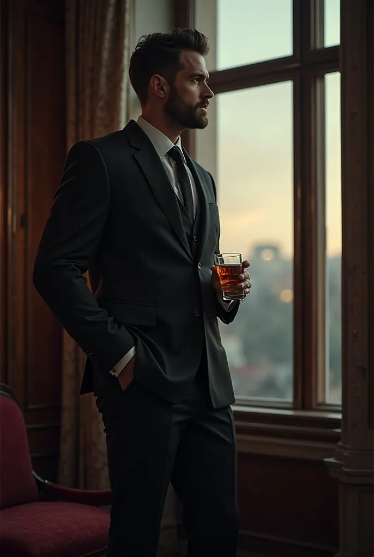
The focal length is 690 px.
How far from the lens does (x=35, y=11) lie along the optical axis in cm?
349

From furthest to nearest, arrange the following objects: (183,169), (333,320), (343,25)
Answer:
(333,320), (343,25), (183,169)

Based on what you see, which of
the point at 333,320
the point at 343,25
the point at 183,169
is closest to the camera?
the point at 183,169

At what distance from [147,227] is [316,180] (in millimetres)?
1581

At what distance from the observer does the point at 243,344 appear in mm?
3498

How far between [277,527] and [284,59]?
2.19 meters

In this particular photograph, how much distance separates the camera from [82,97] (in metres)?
3.51

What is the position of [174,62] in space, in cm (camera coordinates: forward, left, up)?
(203, 4, 63)

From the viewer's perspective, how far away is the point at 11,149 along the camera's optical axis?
3373 mm

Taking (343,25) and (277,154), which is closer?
(343,25)

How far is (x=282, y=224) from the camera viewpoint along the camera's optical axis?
340 cm

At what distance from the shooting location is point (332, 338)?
10.6ft

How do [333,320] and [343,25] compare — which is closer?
[343,25]

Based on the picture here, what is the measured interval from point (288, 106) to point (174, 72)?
1464 millimetres

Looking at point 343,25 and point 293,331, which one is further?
point 293,331

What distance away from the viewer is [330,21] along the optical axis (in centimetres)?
324

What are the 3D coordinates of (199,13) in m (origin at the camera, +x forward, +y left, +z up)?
(3.63, -0.07, 1.39)

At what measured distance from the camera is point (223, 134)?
143 inches

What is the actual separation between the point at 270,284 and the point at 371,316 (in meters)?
0.83

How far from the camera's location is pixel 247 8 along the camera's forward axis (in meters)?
3.54

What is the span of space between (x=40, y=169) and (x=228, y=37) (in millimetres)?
1188

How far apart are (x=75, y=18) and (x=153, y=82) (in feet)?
5.72

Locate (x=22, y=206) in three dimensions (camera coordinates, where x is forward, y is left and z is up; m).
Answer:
(3.43, 0.82, 0.35)
